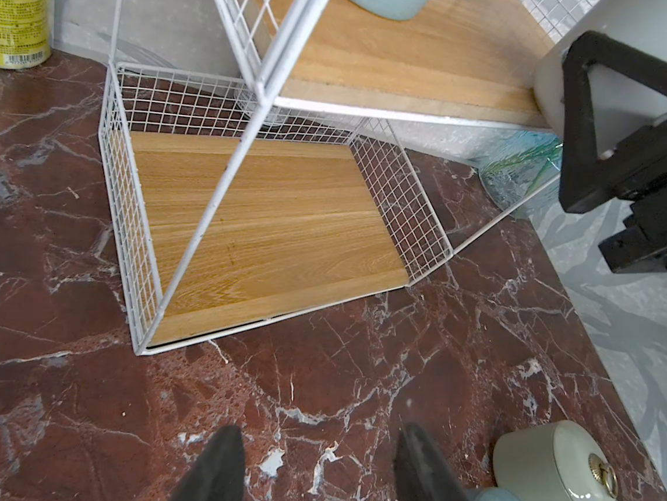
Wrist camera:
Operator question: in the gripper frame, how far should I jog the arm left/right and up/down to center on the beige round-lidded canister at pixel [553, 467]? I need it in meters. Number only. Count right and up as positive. [+0.205, -0.247]
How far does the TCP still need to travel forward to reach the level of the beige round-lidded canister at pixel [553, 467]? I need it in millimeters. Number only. 153
